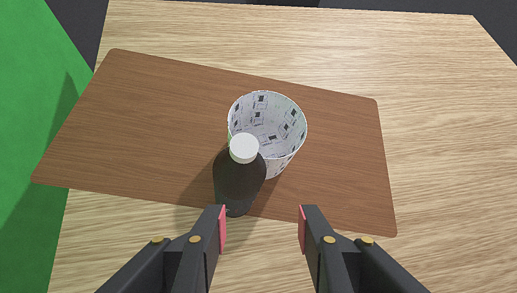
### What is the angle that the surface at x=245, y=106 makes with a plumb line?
About 2°

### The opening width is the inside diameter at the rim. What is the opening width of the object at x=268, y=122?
About 133 millimeters

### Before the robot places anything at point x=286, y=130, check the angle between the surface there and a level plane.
About 88°

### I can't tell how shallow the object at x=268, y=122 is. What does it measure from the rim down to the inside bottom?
About 101 millimeters

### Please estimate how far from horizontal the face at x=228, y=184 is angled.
About 64°

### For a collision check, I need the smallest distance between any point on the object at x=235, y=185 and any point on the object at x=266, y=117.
About 11 millimeters

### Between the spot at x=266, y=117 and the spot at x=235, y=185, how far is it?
About 243 millimeters

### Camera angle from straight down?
About 28°

